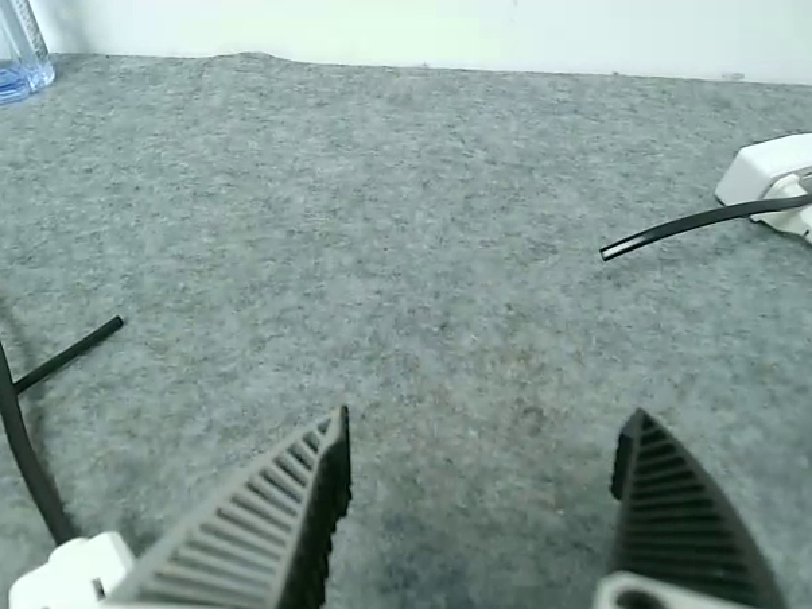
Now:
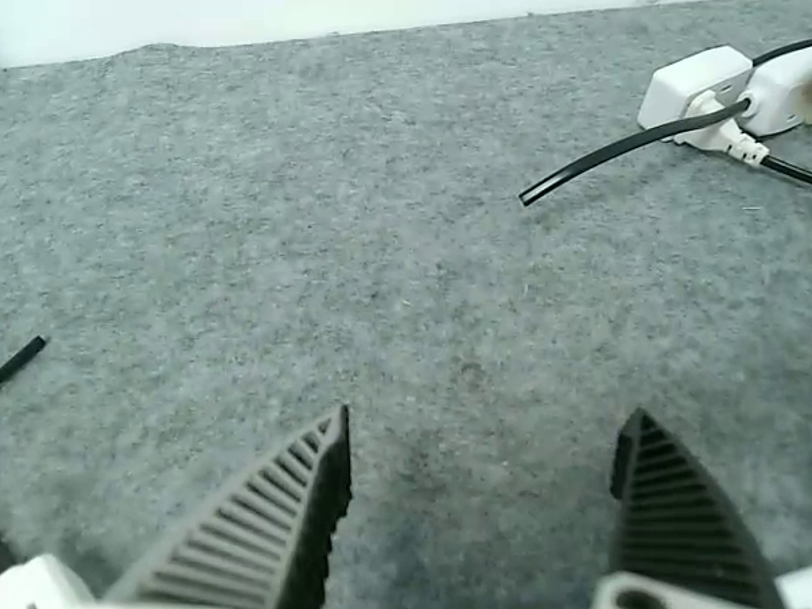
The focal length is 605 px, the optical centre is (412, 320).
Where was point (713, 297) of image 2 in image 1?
[779, 378]
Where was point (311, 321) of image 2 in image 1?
[380, 341]
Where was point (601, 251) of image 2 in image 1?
[670, 316]
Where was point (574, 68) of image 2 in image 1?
[655, 131]
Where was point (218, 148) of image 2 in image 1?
[303, 161]
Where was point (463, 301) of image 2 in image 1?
[530, 344]
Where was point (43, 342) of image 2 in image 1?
[121, 323]
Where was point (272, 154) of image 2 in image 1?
[355, 173]
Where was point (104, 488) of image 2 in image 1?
[166, 474]
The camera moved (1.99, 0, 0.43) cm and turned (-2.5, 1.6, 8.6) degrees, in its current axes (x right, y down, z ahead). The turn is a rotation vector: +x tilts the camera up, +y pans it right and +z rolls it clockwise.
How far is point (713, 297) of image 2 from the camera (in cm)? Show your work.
In image 1: (779, 378)
Lens distortion: small
Corrected for the turn = (779, 378) rotated by (2.5, -1.6, -8.6) degrees = (758, 298)
Disparity in x = 758 − 713 = 45 px
Pixels from centre = 758 − 412 = 346 px
Depth = (focal length × move right − pixels from centre × move ahead) ÷ disparity = (605 × 1.99 − 346 × 0.43) ÷ 45 = (1203.95 − 148.78) ÷ 45 = 1055.17 ÷ 45 = 23.4 cm
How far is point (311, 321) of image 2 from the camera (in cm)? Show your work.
In image 1: (380, 341)
Lens distortion: small
Corrected for the turn = (380, 341) rotated by (2.5, -1.6, -8.6) degrees = (365, 321)
Disparity in x = 365 − 311 = 54 px
Pixels from centre = 365 − 412 = -47 px
Depth = (focal length × move right − pixels from centre × move ahead) ÷ disparity = (605 × 1.99 − (-47) × 0.43) ÷ 54 = (1203.95 − (-20.21)) ÷ 54 = 1224.16 ÷ 54 = 22.7 cm
